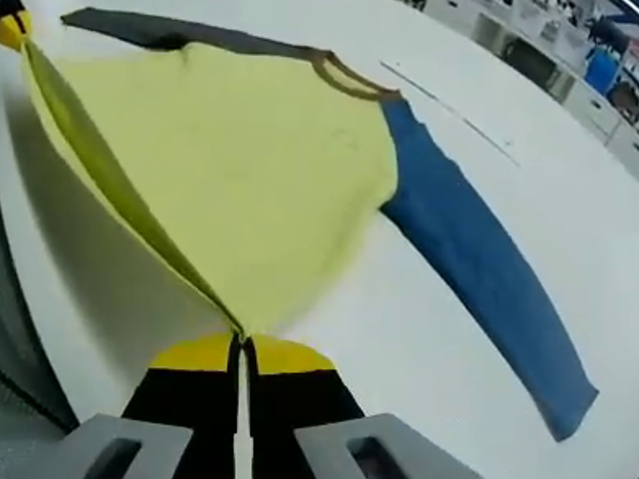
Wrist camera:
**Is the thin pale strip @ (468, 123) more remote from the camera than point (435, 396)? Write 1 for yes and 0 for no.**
1

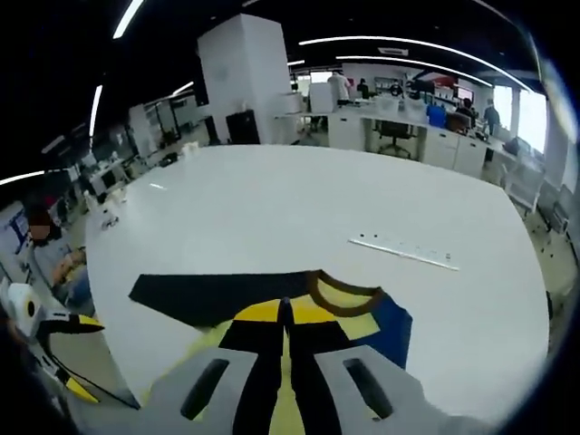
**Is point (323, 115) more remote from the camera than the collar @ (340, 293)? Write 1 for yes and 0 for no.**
1

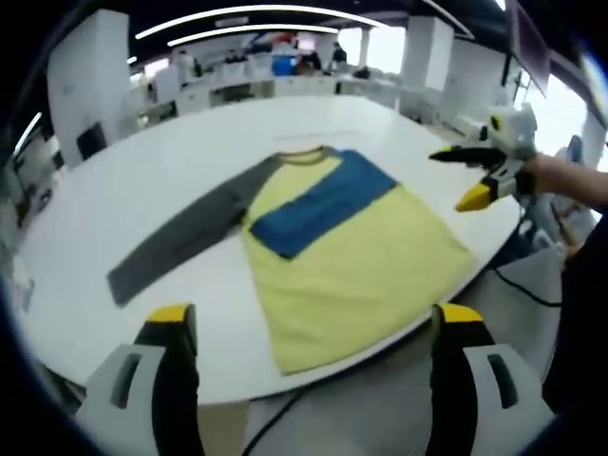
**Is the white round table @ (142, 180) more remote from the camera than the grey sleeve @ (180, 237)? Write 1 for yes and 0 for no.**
1

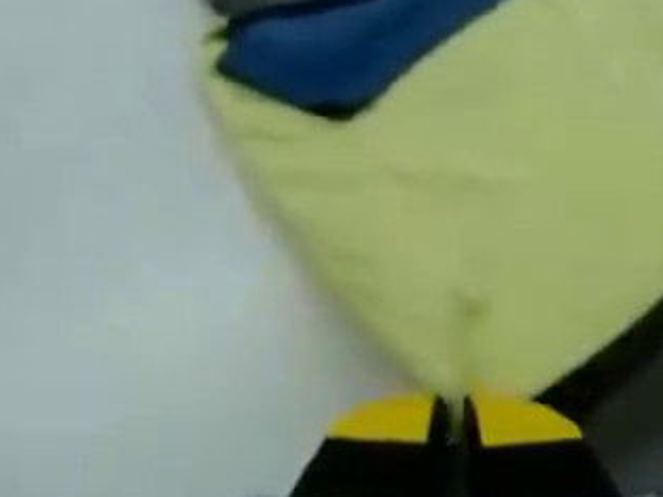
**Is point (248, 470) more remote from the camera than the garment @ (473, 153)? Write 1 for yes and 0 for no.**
0

